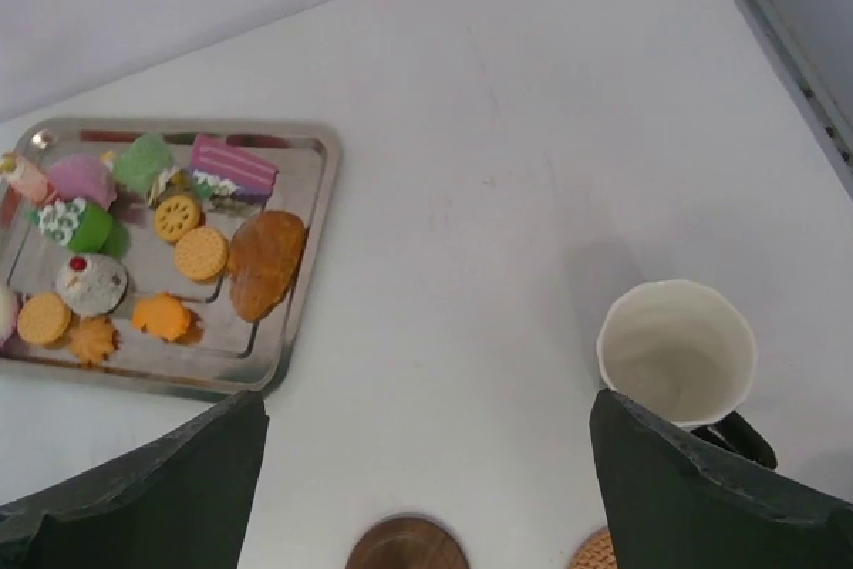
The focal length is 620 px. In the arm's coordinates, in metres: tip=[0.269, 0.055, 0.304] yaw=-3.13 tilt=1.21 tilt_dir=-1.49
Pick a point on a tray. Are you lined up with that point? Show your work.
Tray: pixel (235, 360)
Going straight down, the gripper lands at: (508, 484)
Gap right in the picture ≈ -0.218 m
Gap up in the picture ≈ 0.101 m
Picture right, in the arm's axes = (cos(yaw), sin(yaw)) = (cos(-3.13), sin(-3.13)) = (-1.000, -0.012)
Picture up, in the arm's axes = (-sin(yaw), cos(yaw)) = (0.012, -1.000)
Move = gap right × picture right + gap up × picture up = -0.218 × (-1.000, -0.012) + 0.101 × (0.012, -1.000) = (0.219, -0.098) m
New position = tip + move = (0.269, 0.055) + (0.219, -0.098) = (0.488, -0.043) m
Distance to move = √(0.219² + (-0.098)²) = 0.240 m
Lined up (within 0.02 m)? 0.240 ≥ 0.02, so no
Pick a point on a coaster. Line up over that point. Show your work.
Coaster: pixel (405, 545)
Going straight down, the gripper lands at: (508, 484)
Gap right in the picture ≈ -0.071 m
Gap up in the picture ≈ -0.040 m
Picture right, in the arm's axes = (cos(yaw), sin(yaw)) = (cos(-3.13), sin(-3.13)) = (-1.000, -0.012)
Picture up, in the arm's axes = (-sin(yaw), cos(yaw)) = (0.012, -1.000)
Move = gap right × picture right + gap up × picture up = -0.071 × (-1.000, -0.012) + (-0.040) × (0.012, -1.000) = (0.071, 0.041) m
New position = tip + move = (0.269, 0.055) + (0.071, 0.041) = (0.340, 0.096) m
Distance to move = √(0.071² + 0.041²) = 0.082 m
Lined up to begin with (within 0.02 m)? 0.082 ≥ 0.02, so no
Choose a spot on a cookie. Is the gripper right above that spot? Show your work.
Cookie: pixel (201, 252)
Going straight down, the gripper lands at: (508, 484)
Gap right in the picture ≈ -0.255 m
Gap up in the picture ≈ 0.195 m
Picture right, in the arm's axes = (cos(yaw), sin(yaw)) = (cos(-3.13), sin(-3.13)) = (-1.000, -0.012)
Picture up, in the arm's axes = (-sin(yaw), cos(yaw)) = (0.012, -1.000)
Move = gap right × picture right + gap up × picture up = -0.255 × (-1.000, -0.012) + 0.195 × (0.012, -1.000) = (0.257, -0.192) m
New position = tip + move = (0.269, 0.055) + (0.257, -0.192) = (0.526, -0.137) m
Distance to move = √(0.257² + (-0.192)²) = 0.321 m
Lined up (within 0.02 m)? 0.321 ≥ 0.02, so no
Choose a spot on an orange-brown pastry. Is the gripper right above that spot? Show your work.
Orange-brown pastry: pixel (267, 239)
Going straight down, the gripper lands at: (508, 484)
Gap right in the picture ≈ -0.188 m
Gap up in the picture ≈ 0.196 m
Picture right, in the arm's axes = (cos(yaw), sin(yaw)) = (cos(-3.13), sin(-3.13)) = (-1.000, -0.012)
Picture up, in the arm's axes = (-sin(yaw), cos(yaw)) = (0.012, -1.000)
Move = gap right × picture right + gap up × picture up = -0.188 × (-1.000, -0.012) + 0.196 × (0.012, -1.000) = (0.190, -0.194) m
New position = tip + move = (0.269, 0.055) + (0.190, -0.194) = (0.459, -0.139) m
Distance to move = √(0.190² + (-0.194)²) = 0.272 m
Lined up (within 0.02 m)? 0.272 ≥ 0.02, so no
